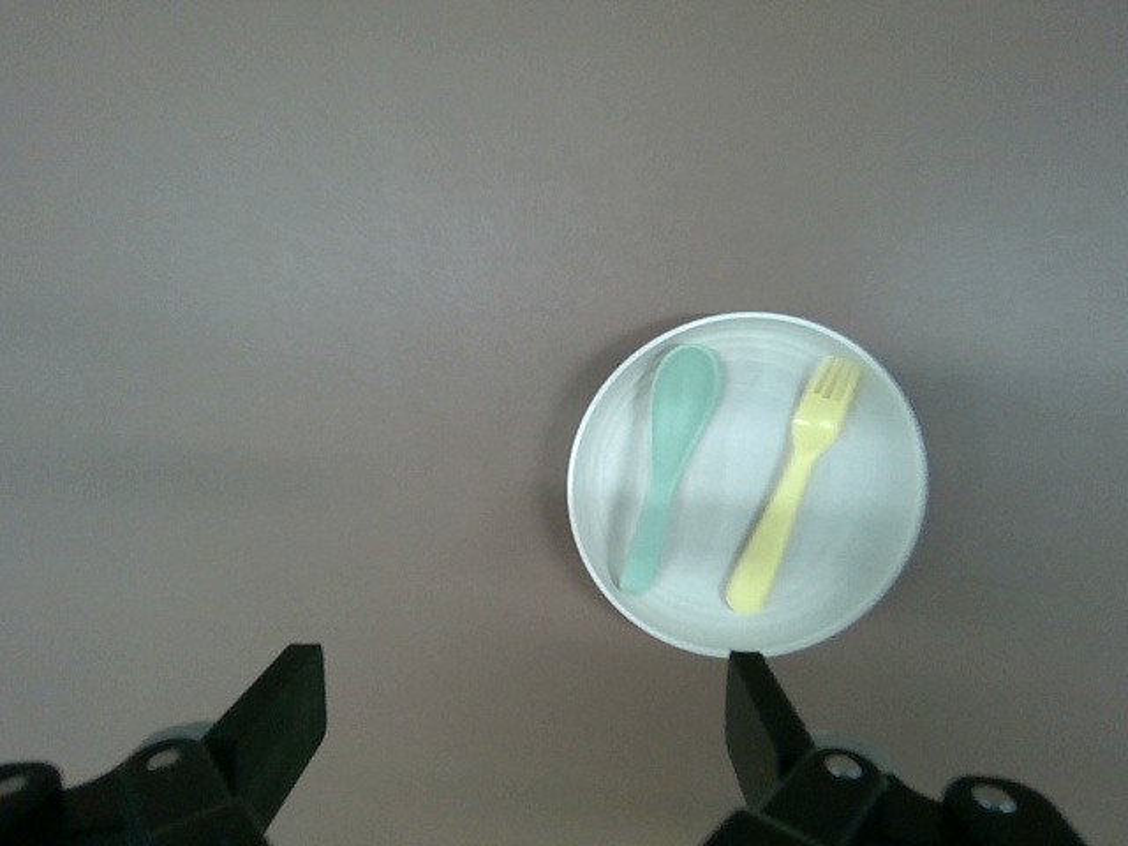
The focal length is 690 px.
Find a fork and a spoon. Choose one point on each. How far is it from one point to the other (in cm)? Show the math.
Fork: at (829, 395), depth ≈ 39.0 cm
Spoon: at (688, 379), depth ≈ 38.6 cm
Offset in the image plane ≈ 8.2 cm
Depth offset = 39.0 − 38.6 = 0.4 cm
Distance = √(offset in the image plane² + depth offset²) = √(8.2² + 0.4²) = 8.2 cm
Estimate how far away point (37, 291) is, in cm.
39.8
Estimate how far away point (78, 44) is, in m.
0.376
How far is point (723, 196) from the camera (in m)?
0.380
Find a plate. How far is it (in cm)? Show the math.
Position in the image: (859, 515)
Edge pixels: (568, 484), (926, 484)
Span in pixels = 926 − 568 = 358 px
Physical span ≈ 20.4 cm
Depth = focal length × physical span / span in pixels = 690 × 20.4 / 358 = 39.3 cm
